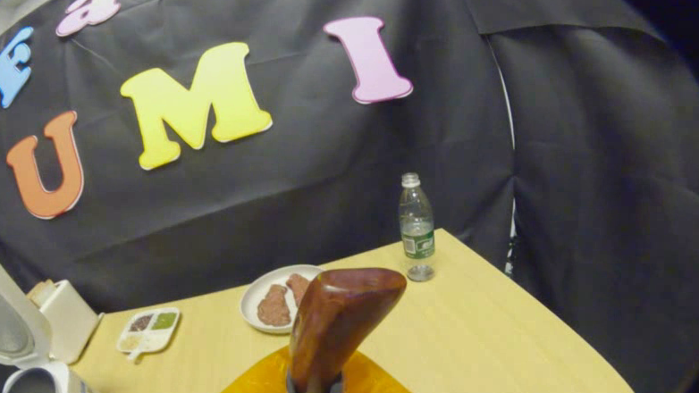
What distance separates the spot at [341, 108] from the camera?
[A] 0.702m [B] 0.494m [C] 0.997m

A

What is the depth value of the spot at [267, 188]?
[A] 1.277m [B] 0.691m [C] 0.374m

B

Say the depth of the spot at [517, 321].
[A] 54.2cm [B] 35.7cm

B

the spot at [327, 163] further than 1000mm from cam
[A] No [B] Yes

A

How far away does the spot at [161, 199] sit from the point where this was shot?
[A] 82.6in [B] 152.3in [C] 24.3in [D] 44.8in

C

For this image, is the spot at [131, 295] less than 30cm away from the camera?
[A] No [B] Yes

A

